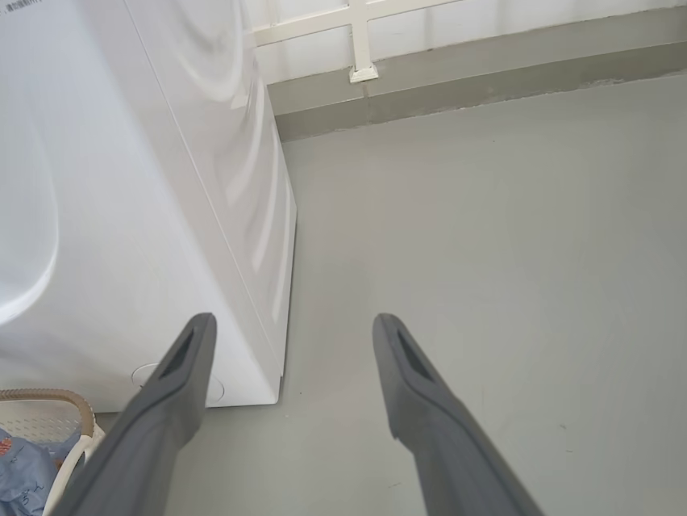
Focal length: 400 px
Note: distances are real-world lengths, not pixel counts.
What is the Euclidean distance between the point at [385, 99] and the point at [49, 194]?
0.784 m.
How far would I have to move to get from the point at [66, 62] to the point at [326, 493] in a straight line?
0.440 m.
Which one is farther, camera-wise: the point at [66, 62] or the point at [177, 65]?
The point at [177, 65].
